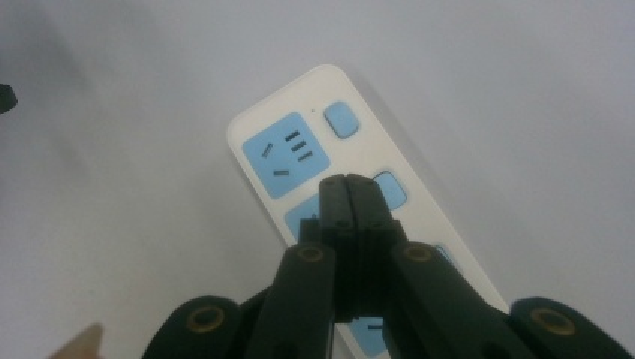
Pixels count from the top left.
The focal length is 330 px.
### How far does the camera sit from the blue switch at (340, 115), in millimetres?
164 millimeters.

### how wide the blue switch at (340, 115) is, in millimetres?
13 millimeters.

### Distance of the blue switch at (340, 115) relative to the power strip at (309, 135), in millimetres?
19 millimeters.

